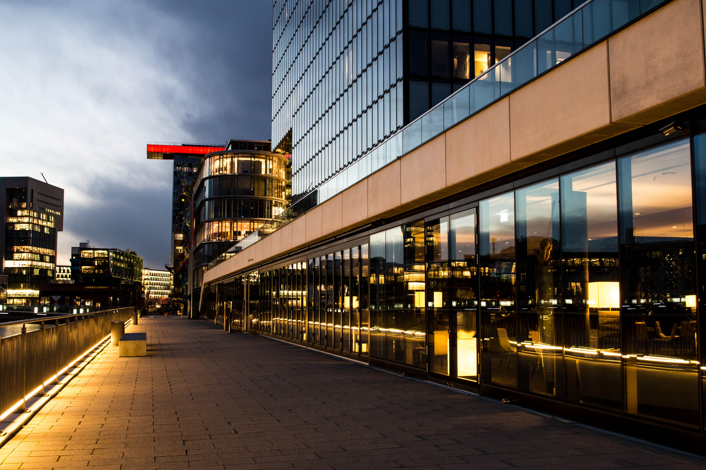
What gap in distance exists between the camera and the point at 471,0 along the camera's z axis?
29151 millimetres

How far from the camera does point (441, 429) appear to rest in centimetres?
775

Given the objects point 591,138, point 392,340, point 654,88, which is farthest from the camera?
point 392,340

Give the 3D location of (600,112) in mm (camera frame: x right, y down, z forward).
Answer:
(2906, -1443, 7102)

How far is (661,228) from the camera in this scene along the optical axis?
698cm

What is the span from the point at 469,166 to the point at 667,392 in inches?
185

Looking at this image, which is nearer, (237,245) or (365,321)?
(365,321)

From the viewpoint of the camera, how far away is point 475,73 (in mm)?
29621

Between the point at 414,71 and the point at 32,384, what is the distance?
2304 centimetres

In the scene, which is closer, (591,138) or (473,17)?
(591,138)

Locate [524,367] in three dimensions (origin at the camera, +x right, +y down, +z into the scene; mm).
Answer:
(2655, 2041, 9348)

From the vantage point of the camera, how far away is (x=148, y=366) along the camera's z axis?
15841mm

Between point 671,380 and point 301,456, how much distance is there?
13.5ft

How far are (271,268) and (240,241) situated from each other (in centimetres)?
953

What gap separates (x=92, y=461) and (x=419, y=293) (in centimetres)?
814

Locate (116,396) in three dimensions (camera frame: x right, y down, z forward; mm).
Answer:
(-4182, 2847, 10734)

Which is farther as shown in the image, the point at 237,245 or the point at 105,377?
the point at 237,245

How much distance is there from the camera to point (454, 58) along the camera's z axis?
28.8 meters

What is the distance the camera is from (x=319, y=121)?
42849mm

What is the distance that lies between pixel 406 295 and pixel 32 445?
853cm

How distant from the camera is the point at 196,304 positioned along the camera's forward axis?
7980cm

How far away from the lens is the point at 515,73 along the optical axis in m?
8.99

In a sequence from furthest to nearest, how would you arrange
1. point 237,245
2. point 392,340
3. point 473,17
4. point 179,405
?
point 237,245
point 473,17
point 392,340
point 179,405
